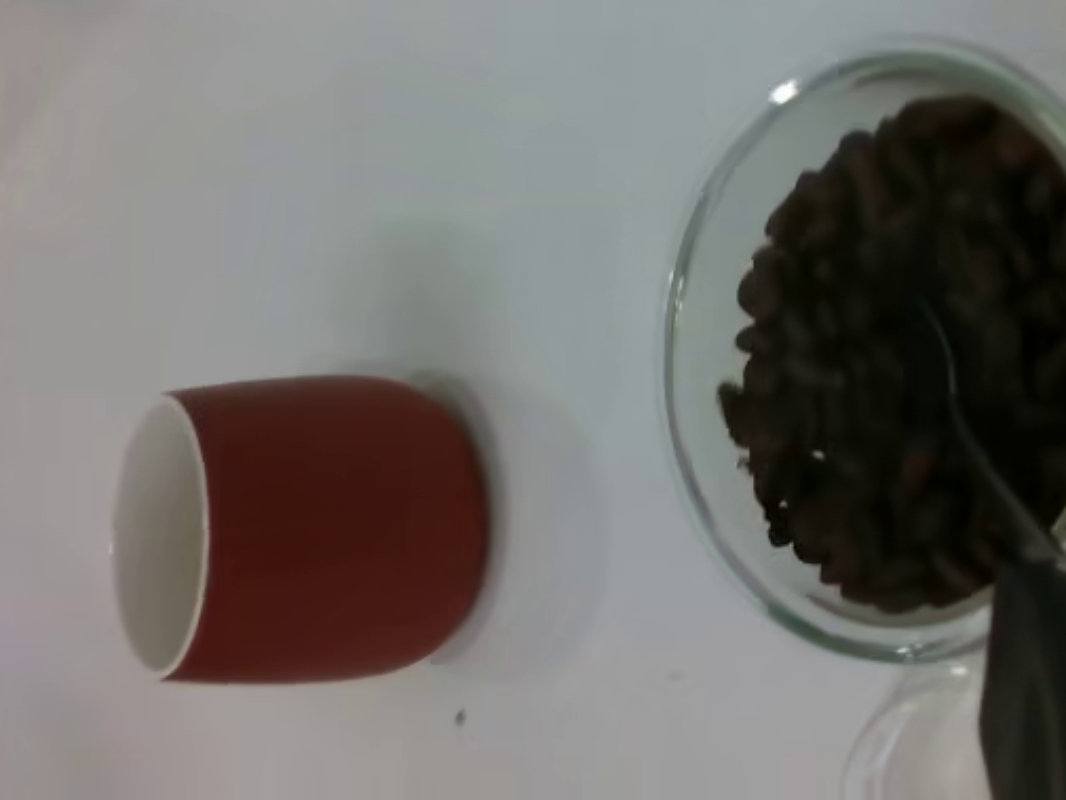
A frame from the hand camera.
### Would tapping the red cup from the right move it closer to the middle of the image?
no

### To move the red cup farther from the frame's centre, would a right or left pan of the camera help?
right

